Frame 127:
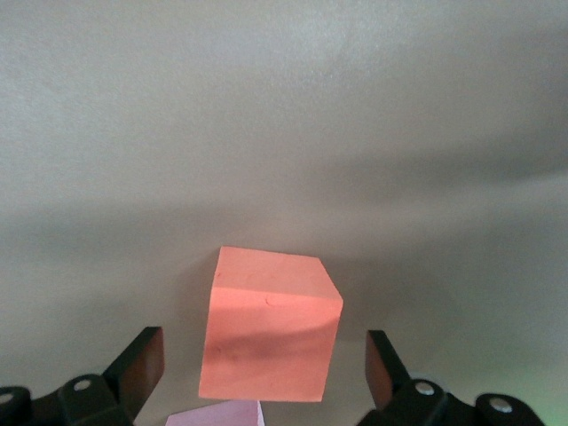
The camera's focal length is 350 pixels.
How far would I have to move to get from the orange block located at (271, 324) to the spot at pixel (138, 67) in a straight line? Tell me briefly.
Somewhere around 14.9 cm.
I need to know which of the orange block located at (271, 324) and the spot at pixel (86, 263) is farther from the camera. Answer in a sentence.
It would be the spot at pixel (86, 263).
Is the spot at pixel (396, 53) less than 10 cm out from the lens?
no
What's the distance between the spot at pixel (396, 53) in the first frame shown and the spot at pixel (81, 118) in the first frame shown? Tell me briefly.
approx 17.7 cm
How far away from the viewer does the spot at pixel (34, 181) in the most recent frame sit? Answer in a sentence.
That's 18.8 cm.
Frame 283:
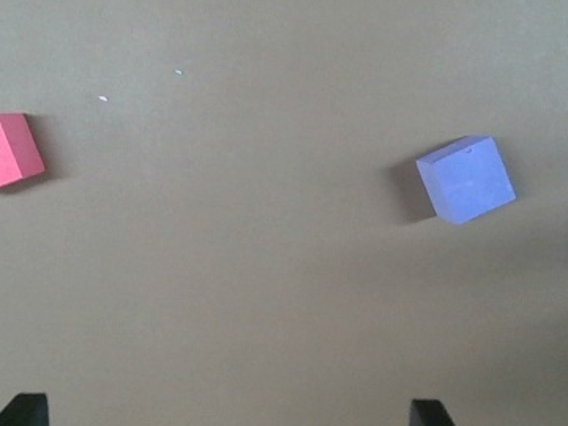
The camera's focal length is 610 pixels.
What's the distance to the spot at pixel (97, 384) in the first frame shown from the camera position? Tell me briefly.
Depth: 10.6 cm.
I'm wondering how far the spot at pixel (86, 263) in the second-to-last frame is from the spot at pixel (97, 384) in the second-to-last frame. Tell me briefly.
11.5 cm
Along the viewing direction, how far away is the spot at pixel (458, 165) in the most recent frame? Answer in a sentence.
The spot at pixel (458, 165) in the most recent frame sits about 54.0 cm away.
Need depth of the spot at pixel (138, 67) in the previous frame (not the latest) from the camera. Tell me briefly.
18.1 cm, roughly.
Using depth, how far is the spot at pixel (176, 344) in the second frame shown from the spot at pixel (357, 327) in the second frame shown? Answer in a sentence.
They're about 18.4 cm apart.
